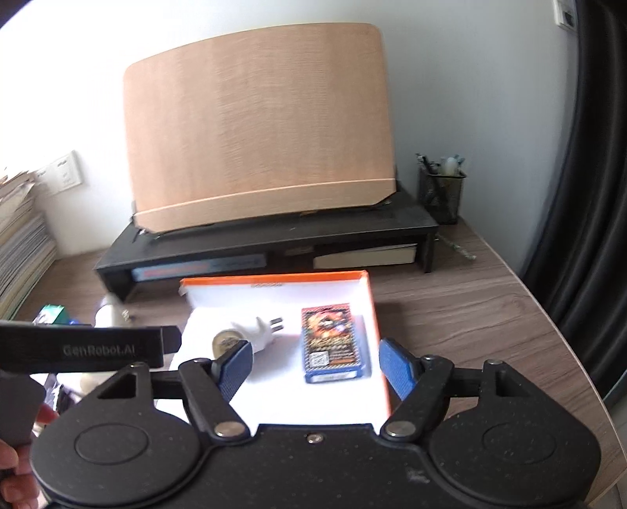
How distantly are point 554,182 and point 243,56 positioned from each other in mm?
753

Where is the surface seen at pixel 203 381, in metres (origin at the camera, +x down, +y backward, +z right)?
(0.032, -0.078, -0.033)

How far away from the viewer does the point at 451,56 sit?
383 mm

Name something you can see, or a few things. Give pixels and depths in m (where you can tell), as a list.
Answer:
- white plug-in lamp socket (251,333)
- mesh pen holder (441,192)
- black monitor riser (274,239): 0.354 m
- red card box (331,343): 0.286 m
- orange-rimmed white box (366,298): 0.300 m
- dark curtain (600,196)

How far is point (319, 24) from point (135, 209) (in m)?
0.383

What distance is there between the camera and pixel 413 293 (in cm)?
36.5

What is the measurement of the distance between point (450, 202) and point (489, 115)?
22.5 cm

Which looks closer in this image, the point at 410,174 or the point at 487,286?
the point at 487,286

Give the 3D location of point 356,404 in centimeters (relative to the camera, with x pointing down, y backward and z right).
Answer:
(12.0, -24.8, 3.8)

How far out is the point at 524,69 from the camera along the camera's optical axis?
0.380 meters

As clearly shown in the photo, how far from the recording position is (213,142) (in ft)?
1.156

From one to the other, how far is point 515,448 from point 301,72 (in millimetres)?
418

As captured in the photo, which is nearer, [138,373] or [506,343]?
[138,373]

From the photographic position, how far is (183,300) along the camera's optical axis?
1.278ft

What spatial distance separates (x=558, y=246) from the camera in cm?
55.1

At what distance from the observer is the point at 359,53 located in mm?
312

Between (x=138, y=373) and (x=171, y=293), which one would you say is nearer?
(x=138, y=373)

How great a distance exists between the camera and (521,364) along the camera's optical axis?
255 mm
